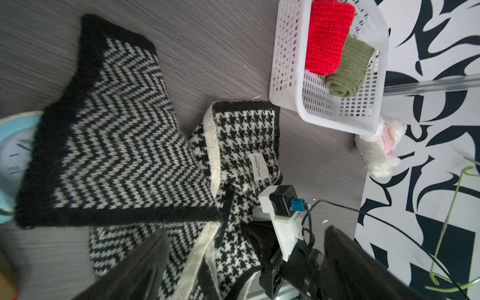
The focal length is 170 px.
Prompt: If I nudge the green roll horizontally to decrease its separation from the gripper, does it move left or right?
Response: left

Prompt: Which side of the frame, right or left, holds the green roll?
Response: right

